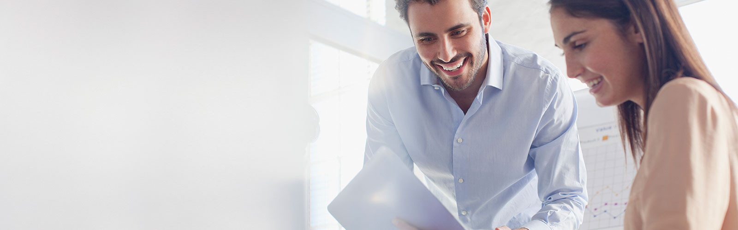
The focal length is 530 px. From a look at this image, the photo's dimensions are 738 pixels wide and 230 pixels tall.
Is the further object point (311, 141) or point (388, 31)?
point (388, 31)

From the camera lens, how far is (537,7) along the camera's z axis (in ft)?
9.39

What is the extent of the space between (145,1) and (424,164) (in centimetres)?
127

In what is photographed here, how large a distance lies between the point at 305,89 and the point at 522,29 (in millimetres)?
1318

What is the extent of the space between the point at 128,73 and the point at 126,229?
0.57 m

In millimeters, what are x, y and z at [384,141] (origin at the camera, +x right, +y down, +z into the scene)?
(50, 86, 1703)

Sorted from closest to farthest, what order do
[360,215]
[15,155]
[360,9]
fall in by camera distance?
[360,215] → [15,155] → [360,9]

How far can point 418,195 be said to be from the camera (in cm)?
103

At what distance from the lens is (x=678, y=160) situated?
0.59 meters

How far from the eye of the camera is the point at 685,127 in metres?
0.59

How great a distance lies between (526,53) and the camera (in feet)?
5.24

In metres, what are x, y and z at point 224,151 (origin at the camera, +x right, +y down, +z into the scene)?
(-0.62, 0.16, 2.25)

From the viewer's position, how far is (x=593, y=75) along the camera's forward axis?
2.83 feet

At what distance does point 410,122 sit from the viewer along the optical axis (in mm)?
1645

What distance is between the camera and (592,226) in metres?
2.31

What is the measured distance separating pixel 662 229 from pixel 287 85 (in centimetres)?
208

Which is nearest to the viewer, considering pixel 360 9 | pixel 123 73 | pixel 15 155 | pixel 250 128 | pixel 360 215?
pixel 360 215

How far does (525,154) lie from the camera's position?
153cm

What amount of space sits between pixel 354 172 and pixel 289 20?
36.7 inches

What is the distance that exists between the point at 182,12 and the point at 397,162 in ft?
4.95

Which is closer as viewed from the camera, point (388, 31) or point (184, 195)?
point (184, 195)

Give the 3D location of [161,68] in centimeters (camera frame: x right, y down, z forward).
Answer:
(-82, -18, 207)

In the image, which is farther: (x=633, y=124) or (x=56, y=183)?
(x=56, y=183)
